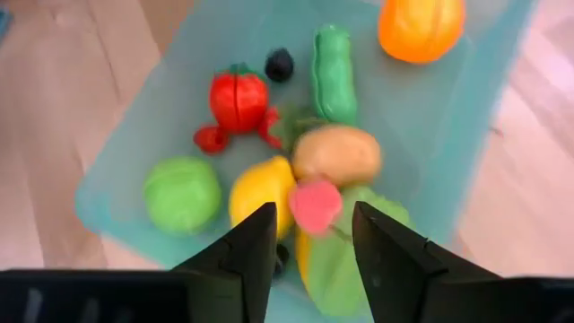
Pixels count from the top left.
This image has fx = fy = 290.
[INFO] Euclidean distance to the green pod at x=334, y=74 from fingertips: 12 centimetres
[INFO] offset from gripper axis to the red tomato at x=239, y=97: 4 centimetres left, 3 centimetres up
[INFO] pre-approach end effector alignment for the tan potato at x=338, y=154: 2 centimetres right, 0 centimetres up
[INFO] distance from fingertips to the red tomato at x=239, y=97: 11 centimetres
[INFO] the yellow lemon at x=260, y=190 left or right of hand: left
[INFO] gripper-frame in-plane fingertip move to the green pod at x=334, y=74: 2 centimetres right, 5 centimetres up
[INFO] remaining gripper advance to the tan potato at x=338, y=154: 7 centimetres
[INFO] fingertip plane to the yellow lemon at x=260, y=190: 6 centimetres
